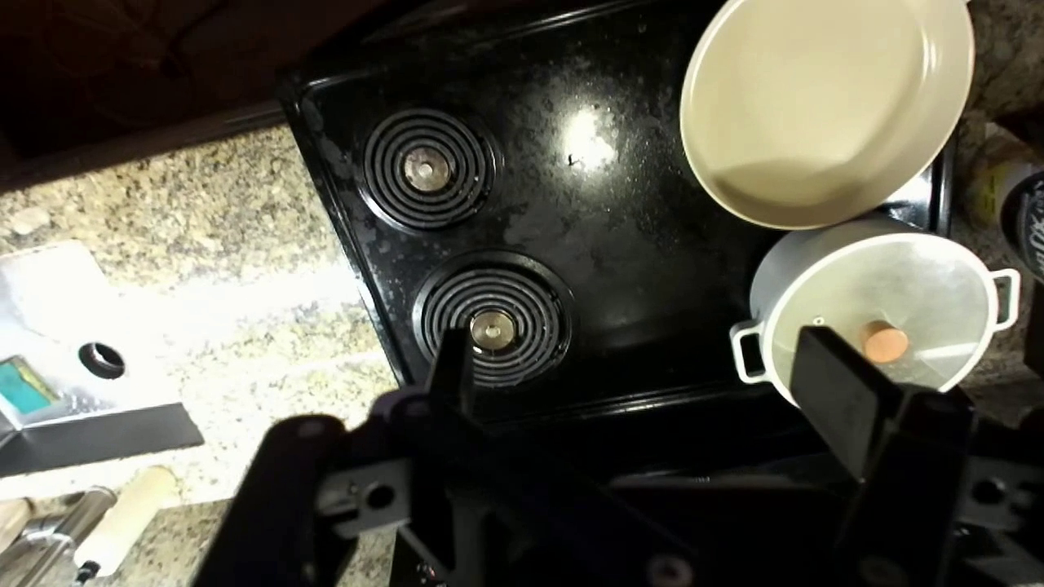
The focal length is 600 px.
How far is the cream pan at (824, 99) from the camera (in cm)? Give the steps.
Actual span ≈ 28.2 cm
Opposite edges: (679, 114), (961, 114)
Apparent span = 961 - 679 = 282 px
Distance = focal length × actual span / apparent span = 600 × 28.2 / 282 = 60.0 cm
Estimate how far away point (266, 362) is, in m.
0.926
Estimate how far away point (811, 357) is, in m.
0.153
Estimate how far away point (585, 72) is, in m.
0.668
